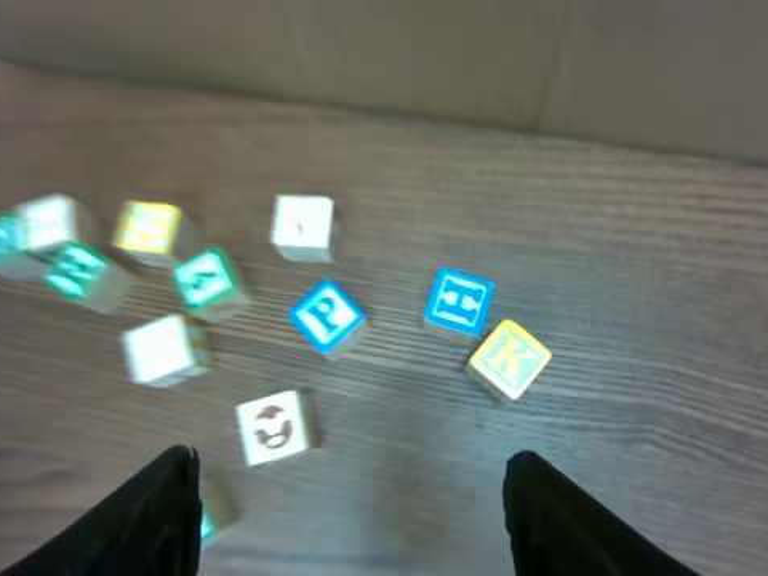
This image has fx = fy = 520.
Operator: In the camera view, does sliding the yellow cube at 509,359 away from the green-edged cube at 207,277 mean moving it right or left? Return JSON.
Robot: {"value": "right"}
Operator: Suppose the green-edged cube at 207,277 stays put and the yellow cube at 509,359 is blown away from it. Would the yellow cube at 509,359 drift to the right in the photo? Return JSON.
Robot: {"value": "yes"}
